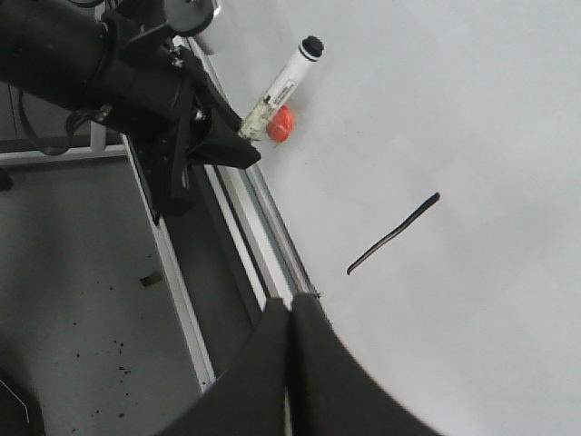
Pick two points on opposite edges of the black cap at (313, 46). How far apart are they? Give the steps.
Physical size ~ 1.4 cm
Endpoints: (306, 39), (322, 55)
Apparent size = sqrt((322 - 306)**2 + (55 - 39)**2) = 23 px
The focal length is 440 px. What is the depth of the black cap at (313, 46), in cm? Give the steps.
Distance = focal length * physical size / apparent size = 440 * 1.4 / 23 = 26.8 cm
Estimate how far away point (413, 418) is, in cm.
6.4
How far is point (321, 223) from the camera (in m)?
0.348
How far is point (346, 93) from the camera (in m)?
0.300
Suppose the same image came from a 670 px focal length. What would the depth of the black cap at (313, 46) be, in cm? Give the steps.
Distance = focal length * physical size / apparent size = 670 * 1.4 / 23 = 40.8 cm
